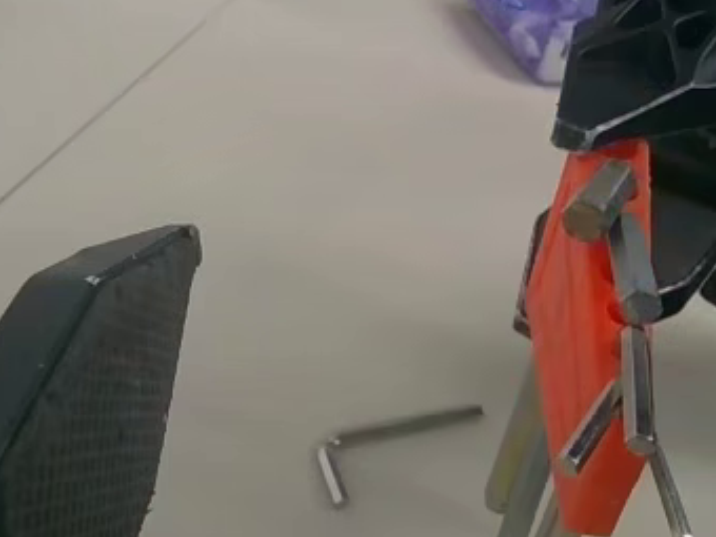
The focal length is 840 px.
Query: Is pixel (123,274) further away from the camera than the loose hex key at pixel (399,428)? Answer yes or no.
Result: no
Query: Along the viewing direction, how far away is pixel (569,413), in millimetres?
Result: Pixel (569,413) sits about 98 mm away.
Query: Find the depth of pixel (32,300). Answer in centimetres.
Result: I'd say 7.6 cm.
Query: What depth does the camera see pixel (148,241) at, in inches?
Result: I'd estimate 3.7 in.
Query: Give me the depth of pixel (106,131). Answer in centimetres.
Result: 41.3 cm or so.
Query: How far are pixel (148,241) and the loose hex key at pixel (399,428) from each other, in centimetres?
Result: They're about 22.7 cm apart.
